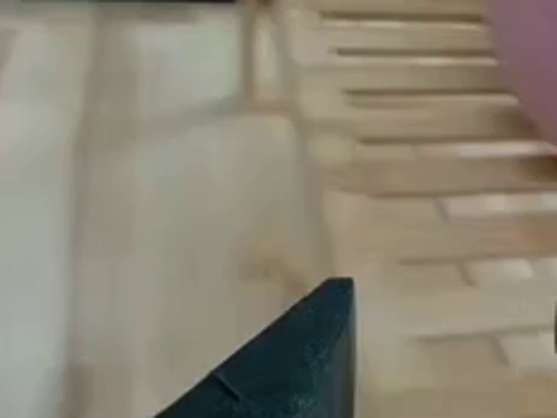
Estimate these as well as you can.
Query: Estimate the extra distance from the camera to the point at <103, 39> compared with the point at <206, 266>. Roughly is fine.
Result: 162 mm
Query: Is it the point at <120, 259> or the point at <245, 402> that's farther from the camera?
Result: the point at <120, 259>
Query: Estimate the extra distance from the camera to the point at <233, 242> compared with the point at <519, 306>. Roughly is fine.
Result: 249 mm
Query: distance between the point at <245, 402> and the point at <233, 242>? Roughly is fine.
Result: 384 mm
